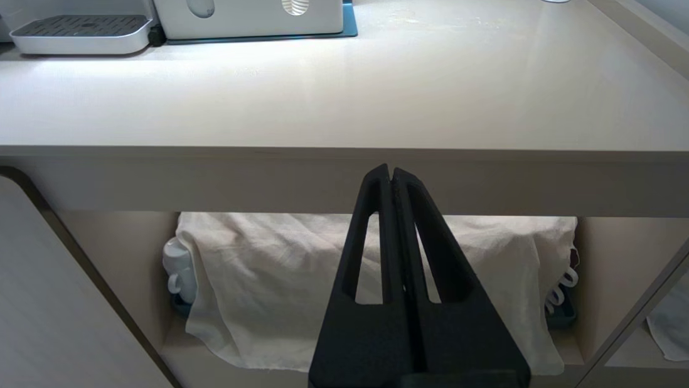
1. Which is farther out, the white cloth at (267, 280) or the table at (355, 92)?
white cloth
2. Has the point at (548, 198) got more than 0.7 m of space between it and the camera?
no
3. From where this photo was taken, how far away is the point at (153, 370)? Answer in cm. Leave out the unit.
80.5
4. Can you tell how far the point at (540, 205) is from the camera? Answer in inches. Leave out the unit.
18.1
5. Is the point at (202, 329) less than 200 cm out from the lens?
yes
